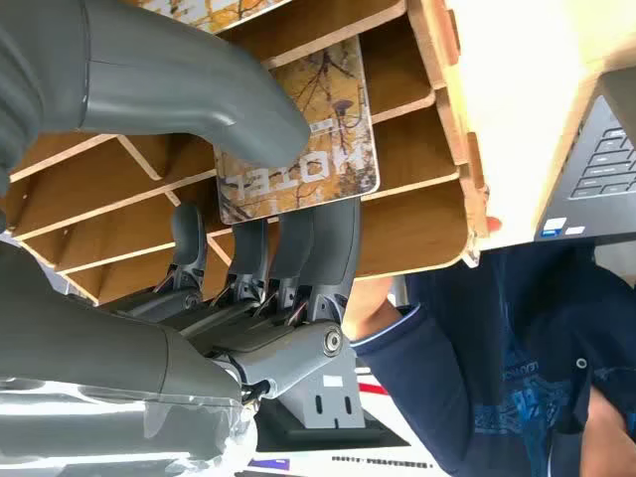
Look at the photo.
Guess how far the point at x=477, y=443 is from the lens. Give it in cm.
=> 55.9 cm
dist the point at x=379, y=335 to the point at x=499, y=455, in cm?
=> 22.1 cm
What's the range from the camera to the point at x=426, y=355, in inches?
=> 22.3 in
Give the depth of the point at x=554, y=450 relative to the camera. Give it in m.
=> 0.560 m
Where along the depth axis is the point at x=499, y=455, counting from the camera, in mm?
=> 556 mm
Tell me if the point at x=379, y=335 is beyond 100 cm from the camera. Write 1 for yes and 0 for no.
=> 0
